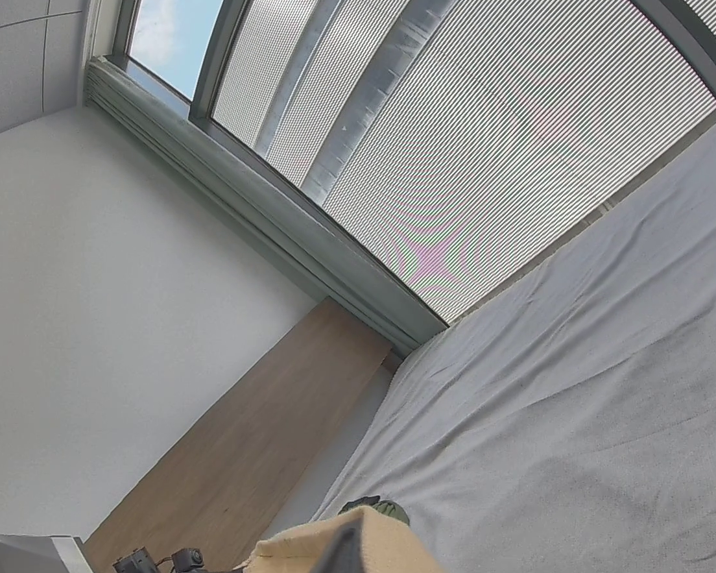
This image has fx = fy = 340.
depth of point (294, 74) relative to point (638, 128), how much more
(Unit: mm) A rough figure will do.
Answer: ~480 millimeters.
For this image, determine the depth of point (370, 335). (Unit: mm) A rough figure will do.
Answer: ~1539 millimeters.
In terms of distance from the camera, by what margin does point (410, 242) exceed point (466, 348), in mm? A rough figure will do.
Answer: ~406 millimeters.
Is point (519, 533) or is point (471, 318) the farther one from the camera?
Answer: Point (471, 318).
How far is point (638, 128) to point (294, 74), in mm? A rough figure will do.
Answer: ~1275 millimeters.
